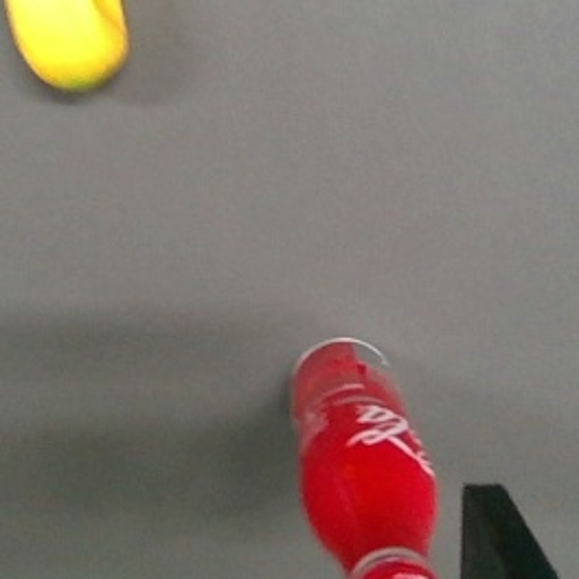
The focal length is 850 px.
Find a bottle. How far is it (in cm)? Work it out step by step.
Location: (365, 468)
Edge pixels: (312, 528), (433, 475)
Apparent span = √((433 - 312)² + (528 - 475)²) = 132 px
Real span ≈ 4.5 cm
Depth = focal length × real span / apparent span = 850 × 4.5 / 132 = 29.0 cm
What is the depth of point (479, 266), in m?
0.41
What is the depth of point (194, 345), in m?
0.41
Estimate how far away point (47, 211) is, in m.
0.40
